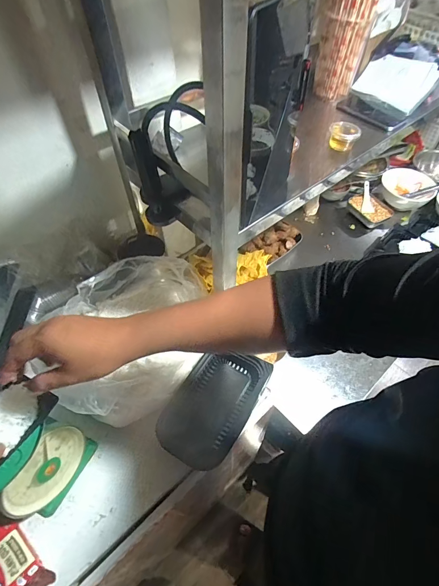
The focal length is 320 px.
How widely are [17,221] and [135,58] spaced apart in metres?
0.362

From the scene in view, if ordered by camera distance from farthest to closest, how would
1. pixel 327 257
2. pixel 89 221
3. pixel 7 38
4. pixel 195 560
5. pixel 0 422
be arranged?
pixel 195 560, pixel 327 257, pixel 89 221, pixel 7 38, pixel 0 422

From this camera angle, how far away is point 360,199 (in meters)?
1.098

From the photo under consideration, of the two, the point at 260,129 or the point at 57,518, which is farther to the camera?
the point at 260,129

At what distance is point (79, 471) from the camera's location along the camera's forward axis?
1.850 ft

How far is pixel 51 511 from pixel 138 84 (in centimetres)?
73.5

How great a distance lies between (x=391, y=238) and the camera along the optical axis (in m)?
0.990

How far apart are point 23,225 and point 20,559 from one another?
0.560 m

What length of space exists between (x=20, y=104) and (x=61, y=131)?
64 mm

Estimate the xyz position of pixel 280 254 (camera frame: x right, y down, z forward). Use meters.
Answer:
(0.190, -0.112, 0.966)

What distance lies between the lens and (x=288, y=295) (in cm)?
34.7

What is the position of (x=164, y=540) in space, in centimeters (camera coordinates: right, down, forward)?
(-20.7, 95.5, 119.7)

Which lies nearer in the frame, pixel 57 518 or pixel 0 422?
pixel 0 422

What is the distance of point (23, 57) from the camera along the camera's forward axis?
1.695ft

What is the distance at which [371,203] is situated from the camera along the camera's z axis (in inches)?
43.26

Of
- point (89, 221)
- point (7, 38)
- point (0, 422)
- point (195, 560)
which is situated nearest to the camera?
point (0, 422)

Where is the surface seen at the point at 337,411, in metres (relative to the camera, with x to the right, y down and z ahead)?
(0.158, 0.159, 0.409)

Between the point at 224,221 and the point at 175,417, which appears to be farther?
the point at 175,417

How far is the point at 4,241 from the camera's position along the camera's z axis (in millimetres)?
649

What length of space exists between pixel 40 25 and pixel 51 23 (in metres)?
0.016

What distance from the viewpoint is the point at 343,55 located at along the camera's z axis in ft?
2.282

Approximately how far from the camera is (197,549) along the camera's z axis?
3.942ft

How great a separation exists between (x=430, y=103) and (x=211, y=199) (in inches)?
26.81
